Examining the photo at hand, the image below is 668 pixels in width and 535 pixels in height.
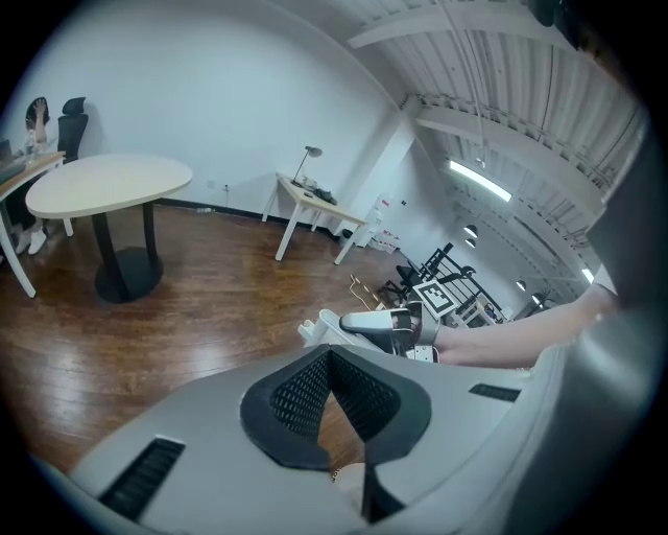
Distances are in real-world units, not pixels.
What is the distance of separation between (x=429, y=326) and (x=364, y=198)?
294.2cm

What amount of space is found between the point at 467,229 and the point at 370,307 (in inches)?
200.78

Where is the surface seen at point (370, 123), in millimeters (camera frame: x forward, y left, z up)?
(2053, -642, 2296)

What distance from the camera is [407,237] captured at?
5185 millimetres

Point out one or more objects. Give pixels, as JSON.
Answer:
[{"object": "round desk", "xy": [110, 177]}]

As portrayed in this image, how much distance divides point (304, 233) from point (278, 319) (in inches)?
68.92

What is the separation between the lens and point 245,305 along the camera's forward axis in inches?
43.59

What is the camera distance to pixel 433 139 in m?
2.712

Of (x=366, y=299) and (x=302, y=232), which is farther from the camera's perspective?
(x=302, y=232)

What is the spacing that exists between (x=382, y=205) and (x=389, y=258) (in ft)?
5.142

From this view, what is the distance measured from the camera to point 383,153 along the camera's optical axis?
2.299 meters

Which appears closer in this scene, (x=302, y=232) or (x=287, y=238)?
(x=287, y=238)

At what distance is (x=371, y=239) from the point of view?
4.008 meters

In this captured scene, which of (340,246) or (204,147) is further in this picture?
(340,246)

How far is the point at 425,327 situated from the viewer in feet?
0.643

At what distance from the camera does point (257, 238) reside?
6.051 feet

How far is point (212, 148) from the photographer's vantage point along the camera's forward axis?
1.299 metres

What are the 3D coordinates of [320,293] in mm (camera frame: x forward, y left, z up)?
(1677, 109, -322)
